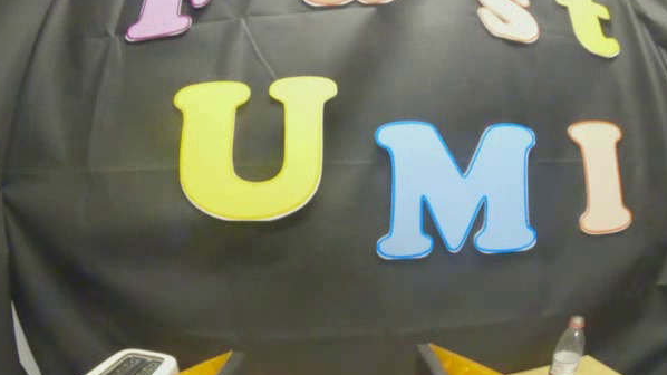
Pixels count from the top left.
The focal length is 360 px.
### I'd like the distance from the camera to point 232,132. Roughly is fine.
73 cm

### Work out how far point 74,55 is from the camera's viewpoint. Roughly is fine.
72 cm

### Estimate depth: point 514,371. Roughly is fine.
70 cm

